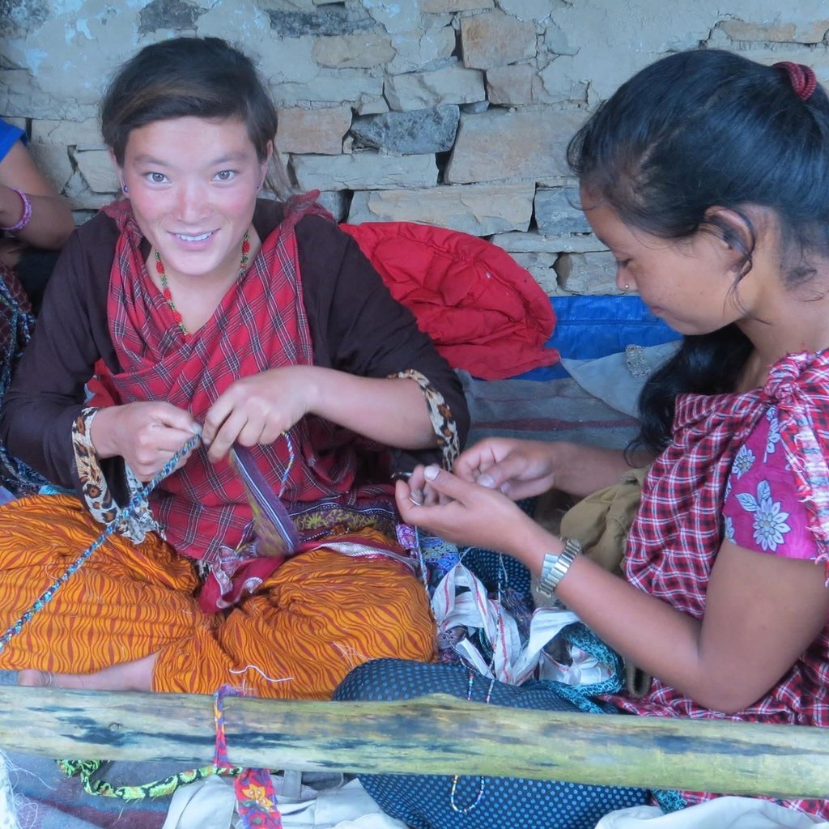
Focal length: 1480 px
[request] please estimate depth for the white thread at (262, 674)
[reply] 5.0 ft
